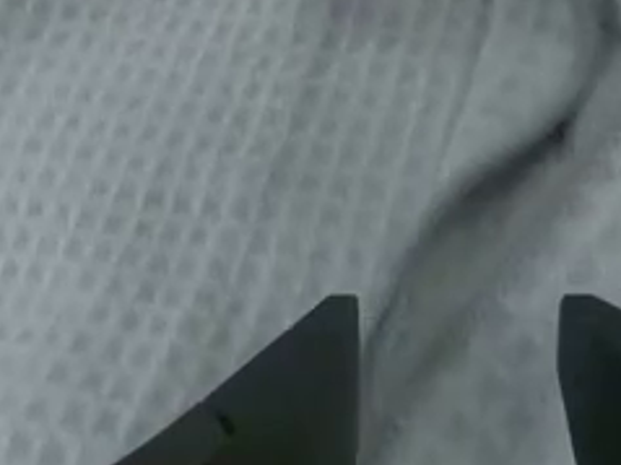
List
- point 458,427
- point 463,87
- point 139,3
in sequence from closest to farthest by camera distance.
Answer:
point 458,427, point 463,87, point 139,3

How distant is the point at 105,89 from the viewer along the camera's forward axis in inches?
8.03

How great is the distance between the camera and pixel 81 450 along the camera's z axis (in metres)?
0.170

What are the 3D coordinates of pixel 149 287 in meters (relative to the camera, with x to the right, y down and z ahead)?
(-0.033, 0.011, 0.181)

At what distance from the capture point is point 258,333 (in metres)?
0.171

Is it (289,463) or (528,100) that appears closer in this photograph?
(289,463)

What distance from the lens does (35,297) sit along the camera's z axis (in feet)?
0.612

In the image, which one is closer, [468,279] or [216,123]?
[468,279]

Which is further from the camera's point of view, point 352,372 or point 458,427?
point 458,427

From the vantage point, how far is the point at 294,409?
0.243ft

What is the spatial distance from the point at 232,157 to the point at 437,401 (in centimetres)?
7.0

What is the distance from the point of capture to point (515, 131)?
0.170 m

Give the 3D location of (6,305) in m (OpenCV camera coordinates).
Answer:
(-0.065, 0.015, 0.187)

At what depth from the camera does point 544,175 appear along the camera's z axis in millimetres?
168

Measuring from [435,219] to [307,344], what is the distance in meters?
0.088

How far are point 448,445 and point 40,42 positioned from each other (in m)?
0.140

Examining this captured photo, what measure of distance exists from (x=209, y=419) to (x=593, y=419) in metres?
0.044

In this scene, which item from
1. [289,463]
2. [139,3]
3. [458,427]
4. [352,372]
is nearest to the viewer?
[289,463]

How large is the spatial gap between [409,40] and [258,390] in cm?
12.9

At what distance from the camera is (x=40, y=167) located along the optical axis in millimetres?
199

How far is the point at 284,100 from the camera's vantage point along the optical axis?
0.628ft

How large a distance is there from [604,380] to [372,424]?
3.03 inches

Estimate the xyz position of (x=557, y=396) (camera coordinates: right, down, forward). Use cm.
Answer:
(4.5, 3.0, 15.3)
